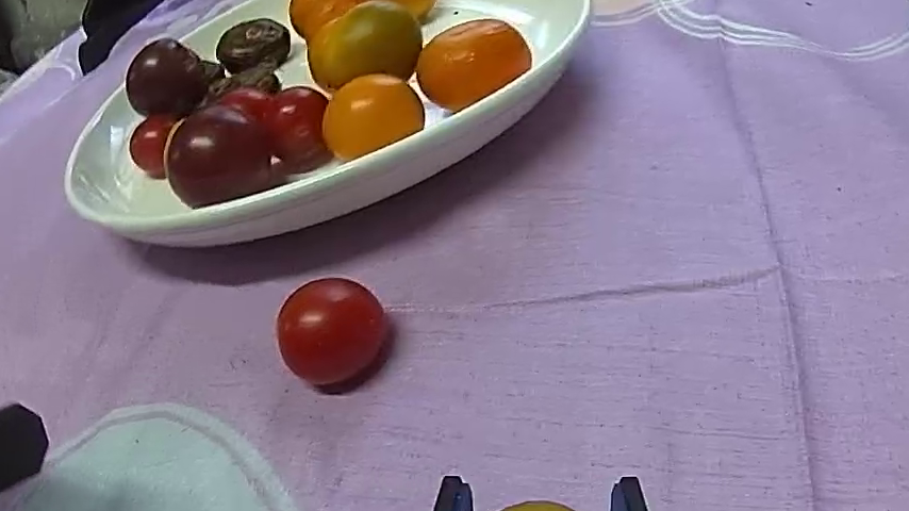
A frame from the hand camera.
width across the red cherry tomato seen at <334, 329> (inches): 1.2
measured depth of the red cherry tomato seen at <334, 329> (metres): 0.170
